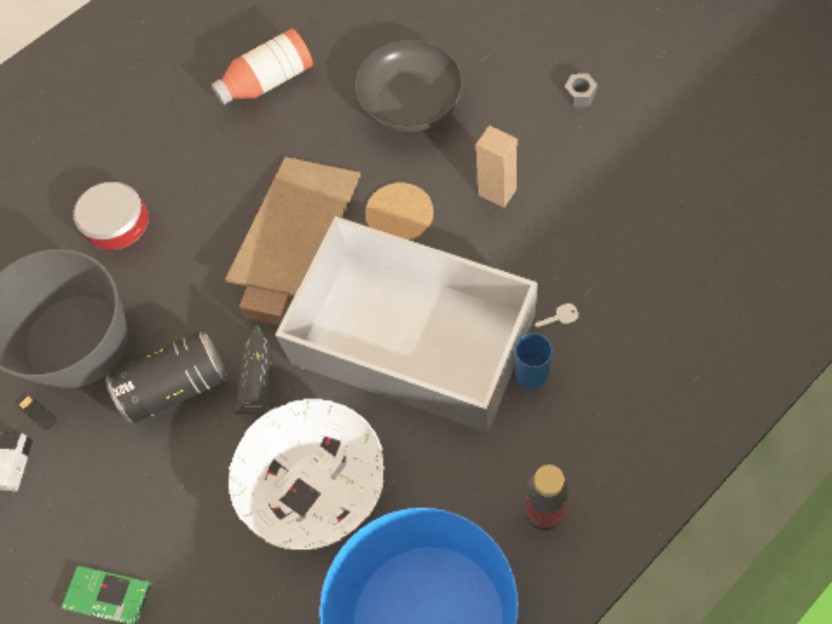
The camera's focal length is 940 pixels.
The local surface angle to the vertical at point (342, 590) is 7 deg.
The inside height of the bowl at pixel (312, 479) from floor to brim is 0.059 meters.
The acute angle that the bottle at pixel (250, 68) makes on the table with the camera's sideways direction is 34 deg.
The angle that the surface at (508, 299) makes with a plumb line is 1 deg.
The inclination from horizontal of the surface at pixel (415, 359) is 0 deg.
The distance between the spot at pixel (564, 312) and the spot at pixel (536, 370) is 0.121 meters.
